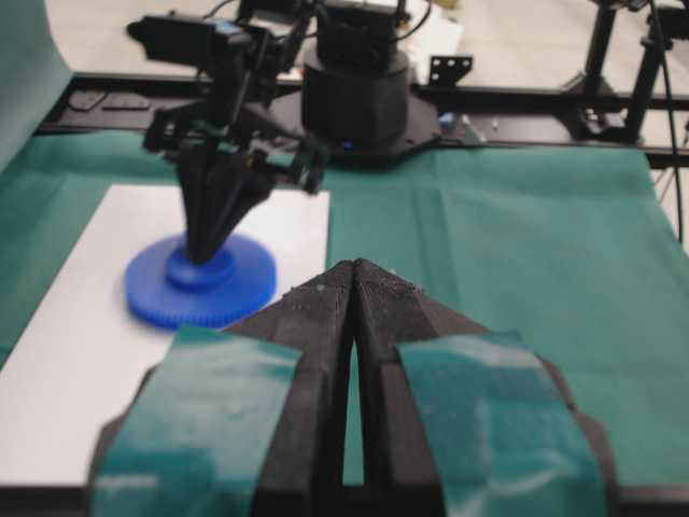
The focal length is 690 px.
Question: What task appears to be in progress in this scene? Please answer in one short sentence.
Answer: A black robot arm appears to be grasping or positioning a blue, ridged disc on a white surface.

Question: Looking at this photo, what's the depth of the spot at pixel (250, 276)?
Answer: about 21.1in

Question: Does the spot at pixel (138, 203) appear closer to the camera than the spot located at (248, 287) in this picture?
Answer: nope

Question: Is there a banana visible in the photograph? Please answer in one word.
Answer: No

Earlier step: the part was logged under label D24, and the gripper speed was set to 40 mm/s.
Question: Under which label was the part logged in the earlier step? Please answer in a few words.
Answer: Label D24

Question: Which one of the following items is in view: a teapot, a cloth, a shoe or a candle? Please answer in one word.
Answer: Cloth

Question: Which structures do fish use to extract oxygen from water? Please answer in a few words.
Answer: Their gills

